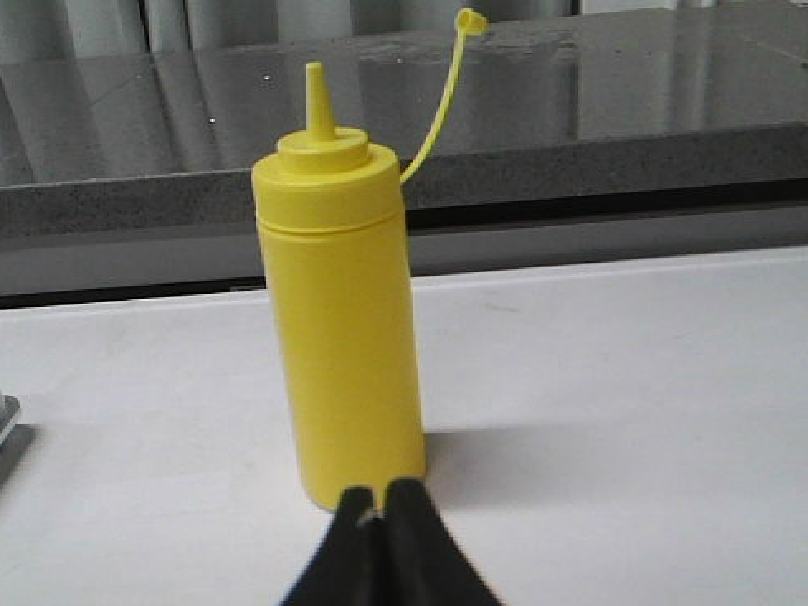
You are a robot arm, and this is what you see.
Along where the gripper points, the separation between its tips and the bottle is 22 centimeters.
